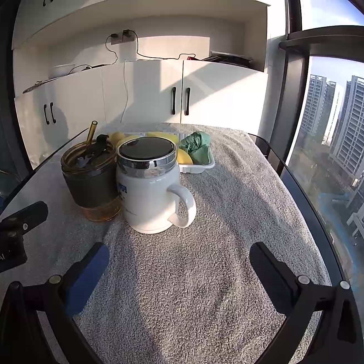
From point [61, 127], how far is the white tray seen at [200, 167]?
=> 909 mm
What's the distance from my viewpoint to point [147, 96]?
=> 705 mm
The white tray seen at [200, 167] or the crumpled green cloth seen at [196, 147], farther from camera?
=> the crumpled green cloth
